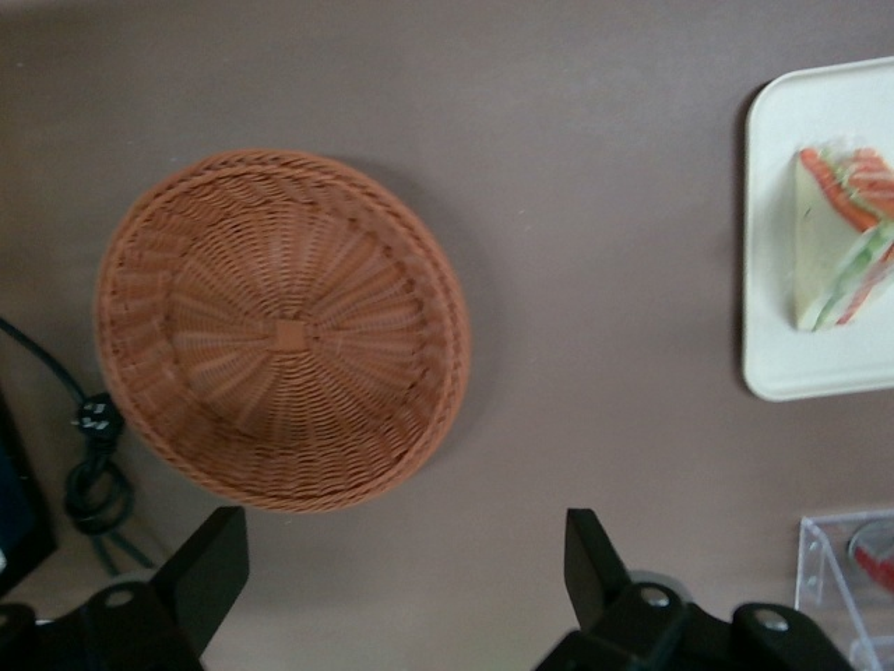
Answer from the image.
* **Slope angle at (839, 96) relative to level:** 1 degree
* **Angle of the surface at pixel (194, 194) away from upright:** 32 degrees
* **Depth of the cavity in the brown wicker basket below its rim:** 1.7in
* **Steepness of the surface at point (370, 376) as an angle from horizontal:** 2 degrees
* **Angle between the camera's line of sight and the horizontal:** 74 degrees
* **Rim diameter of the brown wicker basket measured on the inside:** 10.9in
